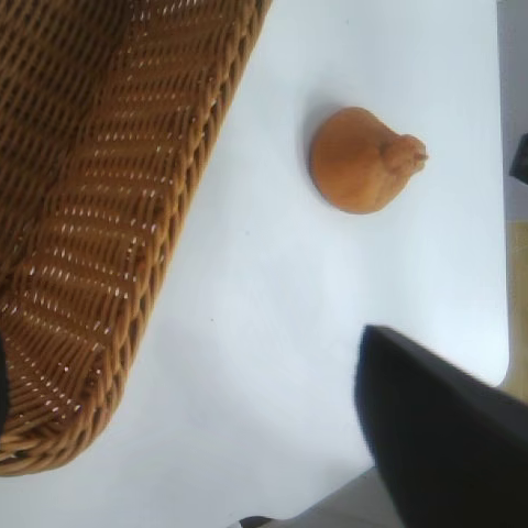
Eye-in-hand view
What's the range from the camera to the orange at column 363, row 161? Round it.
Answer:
42 centimetres
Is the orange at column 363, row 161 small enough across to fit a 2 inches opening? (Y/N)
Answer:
N
